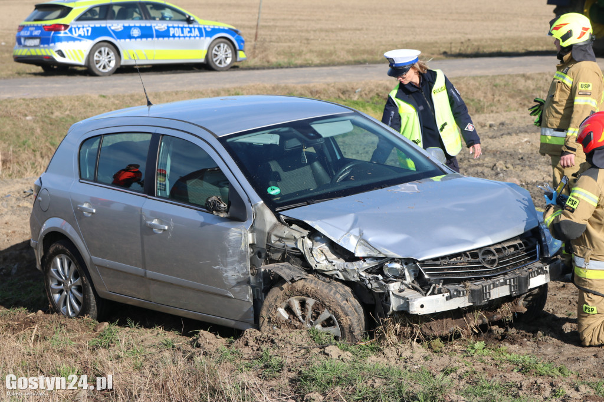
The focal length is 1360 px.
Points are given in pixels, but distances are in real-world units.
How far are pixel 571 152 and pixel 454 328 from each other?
316cm

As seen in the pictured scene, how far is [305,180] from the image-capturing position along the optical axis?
953 centimetres

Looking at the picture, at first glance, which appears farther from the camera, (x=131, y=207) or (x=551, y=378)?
(x=131, y=207)

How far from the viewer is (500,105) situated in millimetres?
30312

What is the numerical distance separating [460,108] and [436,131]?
1.19ft

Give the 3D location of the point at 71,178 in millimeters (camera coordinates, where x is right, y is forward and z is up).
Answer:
(-1904, 11219, 187)

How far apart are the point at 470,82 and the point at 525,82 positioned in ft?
5.74

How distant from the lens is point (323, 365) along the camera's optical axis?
7.69 m

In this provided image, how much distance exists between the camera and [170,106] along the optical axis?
11.1 meters

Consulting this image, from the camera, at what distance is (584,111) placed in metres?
11.6

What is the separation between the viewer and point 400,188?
958 centimetres

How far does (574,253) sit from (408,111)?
14.0 ft

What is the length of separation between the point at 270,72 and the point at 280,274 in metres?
27.5

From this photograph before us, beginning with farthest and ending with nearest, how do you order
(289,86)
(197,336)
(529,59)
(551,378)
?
(529,59) → (289,86) → (197,336) → (551,378)

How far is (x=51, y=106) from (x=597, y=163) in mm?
18623

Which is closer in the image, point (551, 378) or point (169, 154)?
point (551, 378)

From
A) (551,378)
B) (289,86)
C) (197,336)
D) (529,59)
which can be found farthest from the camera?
(529,59)

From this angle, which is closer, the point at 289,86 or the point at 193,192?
the point at 193,192

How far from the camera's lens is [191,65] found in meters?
38.8

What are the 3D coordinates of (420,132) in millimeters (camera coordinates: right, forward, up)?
(1117, 12852, 649)

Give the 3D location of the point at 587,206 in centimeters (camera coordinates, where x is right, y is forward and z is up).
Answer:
(171, 815, -3)

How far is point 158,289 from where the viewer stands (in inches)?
390

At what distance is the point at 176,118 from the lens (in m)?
10.2
